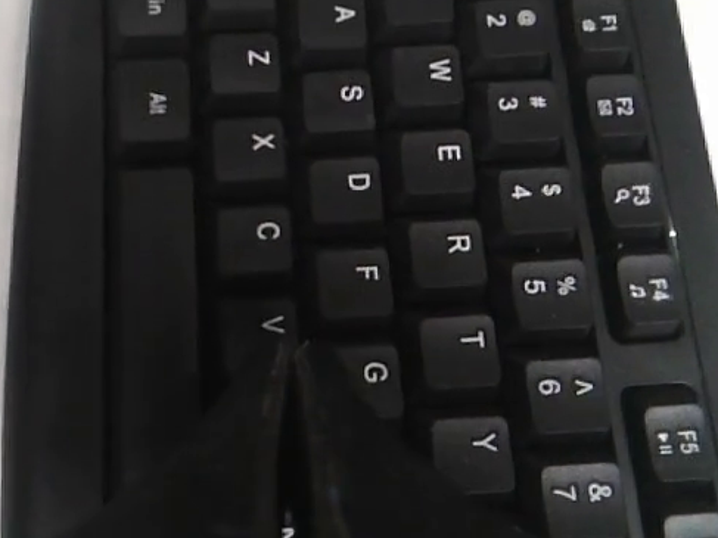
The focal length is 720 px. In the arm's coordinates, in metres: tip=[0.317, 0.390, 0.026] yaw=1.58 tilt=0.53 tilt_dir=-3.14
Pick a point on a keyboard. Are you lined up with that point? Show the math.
Keyboard: pixel (397, 136)
Spot straight below the gripper: (286, 425)
Error right in the picture ≈ 0.023 m
Error up in the picture ≈ 0.059 m
Picture right, in the arm's axes = (cos(yaw), sin(yaw)) = (cos(1.58), sin(1.58)) = (-0.009, 1.000)
Picture up, in the arm's axes = (-sin(yaw), cos(yaw)) = (-1.000, -0.009)
Move = error right * picture right + error up * picture up = 0.023 * (-0.009, 1.000) + 0.059 * (-1.000, -0.009) = (-0.059, 0.022) m
New position = tip + move = (0.317, 0.390) + (-0.059, 0.022) = (0.258, 0.412) m
Length of the move = sqrt((-0.059)^2 + 0.022^2) = 0.063 m
Lined up (within 0.02 m)? 0.063 >= 0.02, so no
